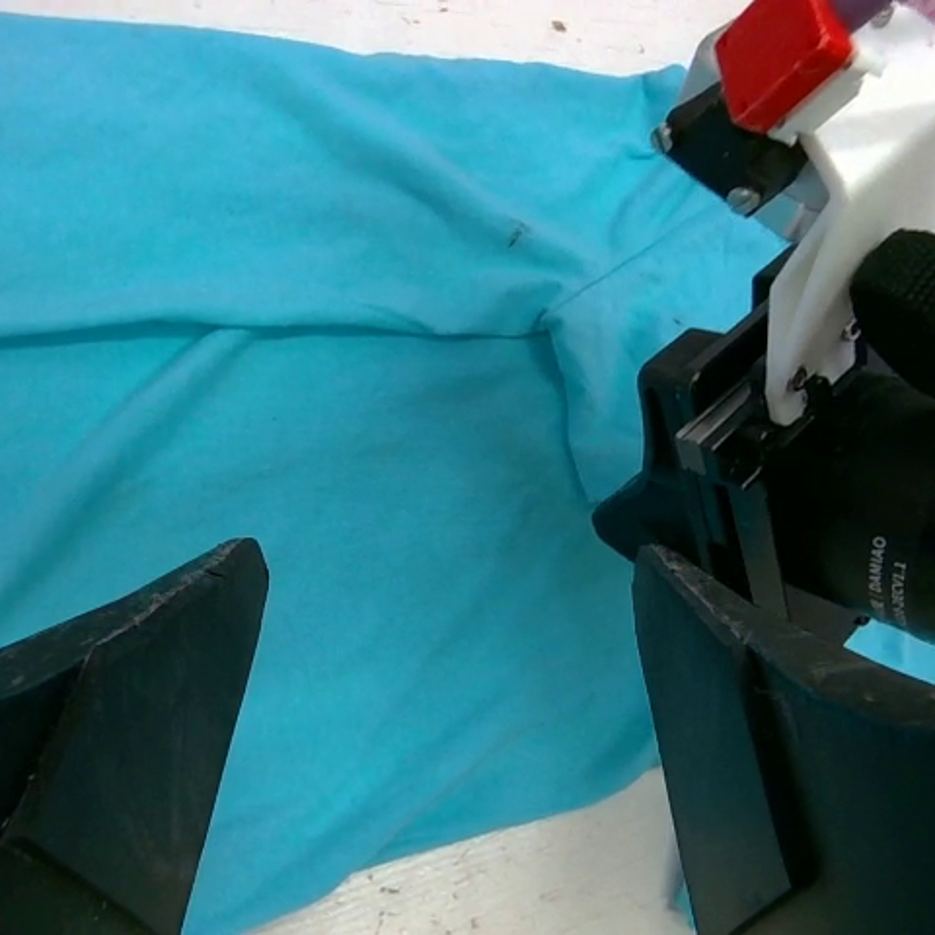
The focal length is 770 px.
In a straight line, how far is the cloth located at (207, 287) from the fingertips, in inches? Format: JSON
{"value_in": 6.2}
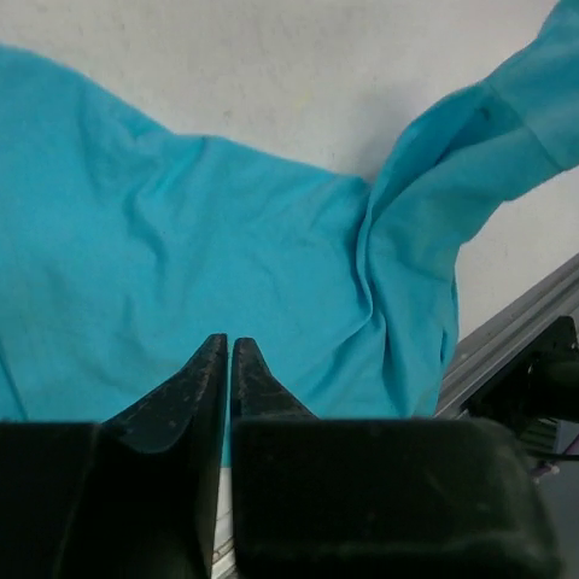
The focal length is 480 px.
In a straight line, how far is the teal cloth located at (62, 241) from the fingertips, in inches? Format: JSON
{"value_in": 5.1}
